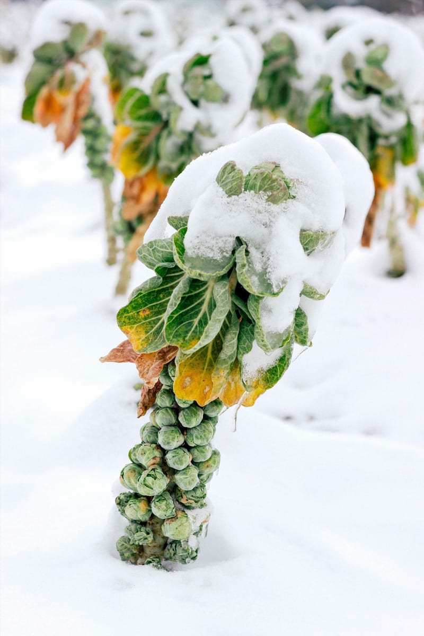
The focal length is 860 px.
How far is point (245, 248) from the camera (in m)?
1.04
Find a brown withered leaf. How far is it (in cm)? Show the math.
Position in the image: (153, 363)
Edge pixels: (140, 377), (177, 346)
Size in pixels = √((177 − 140)² + (377 − 346)²) = 48 px
True size ≈ 6.2 cm
Distance from the camera = focal length × true size ÷ size in pixels = 860 × 6.2 ÷ 48 = 111.1 cm
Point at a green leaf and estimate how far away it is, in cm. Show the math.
Position in the image: (148, 312)
Edge pixels: (134, 350), (174, 267)
Size in pixels = √((174 − 134)² + (350 − 267)²) = 92 px
True size ≈ 11.5 cm
Distance from the camera = focal length × true size ÷ size in pixels = 860 × 11.5 ÷ 92 = 107.5 cm
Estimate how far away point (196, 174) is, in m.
1.14
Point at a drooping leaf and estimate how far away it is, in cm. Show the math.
Position in the image: (200, 369)
Edge pixels: (185, 398), (229, 312)
Size in pixels = √((229 − 185)² + (398 − 312)²) = 97 px
True size ≈ 12.1 cm
Distance from the camera = focal length × true size ÷ size in pixels = 860 × 12.1 ÷ 97 = 107.3 cm
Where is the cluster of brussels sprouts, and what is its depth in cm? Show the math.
Position in the image: (169, 479)
Edge pixels: (152, 563), (173, 361)
Size in pixels = √((173 − 152)² + (563 − 361)²) = 203 px
True size ≈ 27.1 cm
Distance from the camera = focal length × true size ÷ size in pixels = 860 × 27.1 ÷ 203 = 114.8 cm
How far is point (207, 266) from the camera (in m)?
1.03
